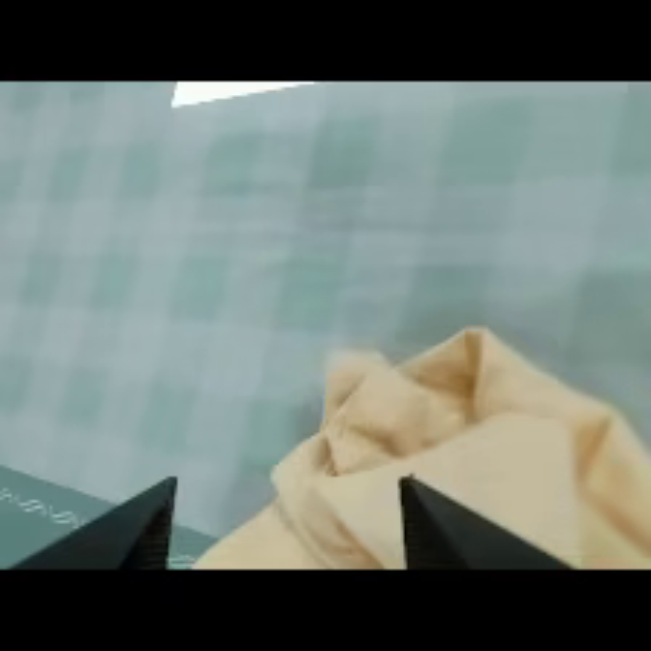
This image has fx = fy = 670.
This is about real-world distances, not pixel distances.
[INFO] distance between the spot at pixel x=24, y=387 and the spot at pixel x=219, y=492: 196 mm
[INFO] more remote of the spot at pixel x=527, y=518 and the spot at pixel x=510, y=283: the spot at pixel x=510, y=283
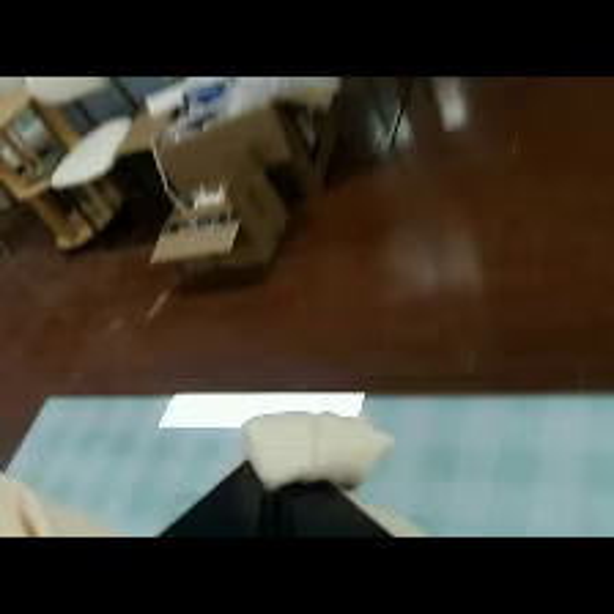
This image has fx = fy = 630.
[INFO] distance between the spot at pixel x=124, y=141 and the spot at pixel x=97, y=439: 1439 mm
[INFO] more remote of the spot at pixel x=404, y=308 and the spot at pixel x=453, y=138: the spot at pixel x=453, y=138
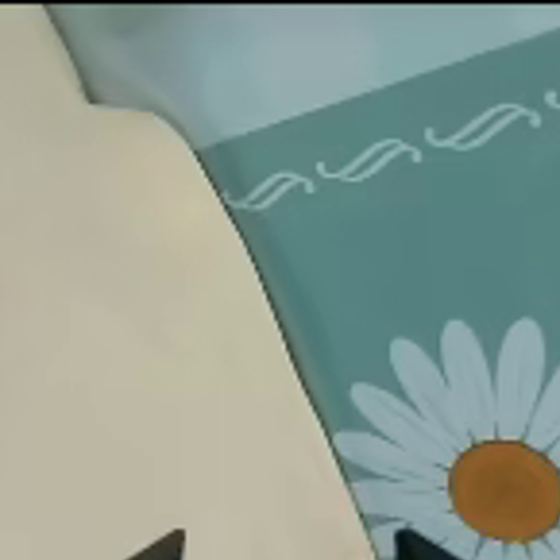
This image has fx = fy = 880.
[INFO] distance between the spot at pixel x=152, y=40 and the spot at pixel x=110, y=446: 153 mm
[INFO] more remote of the spot at pixel x=152, y=40 and the spot at pixel x=110, y=446: the spot at pixel x=110, y=446
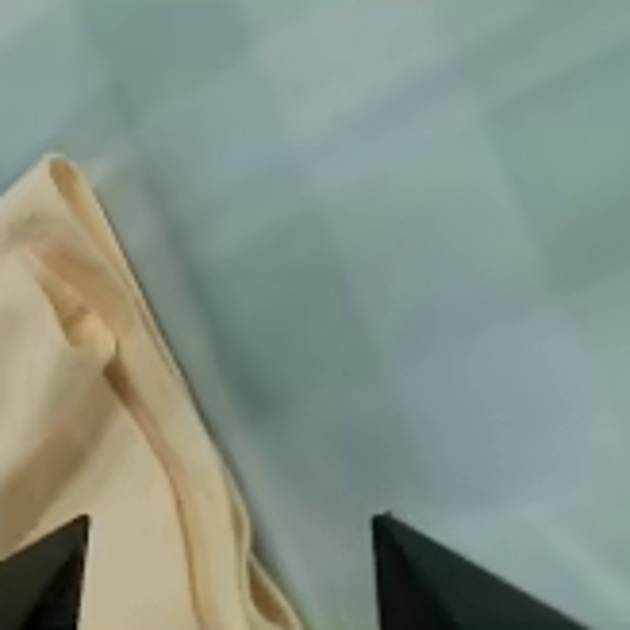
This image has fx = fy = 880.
[INFO] distance between the spot at pixel x=555, y=263 and the spot at pixel x=562, y=201: 12 mm
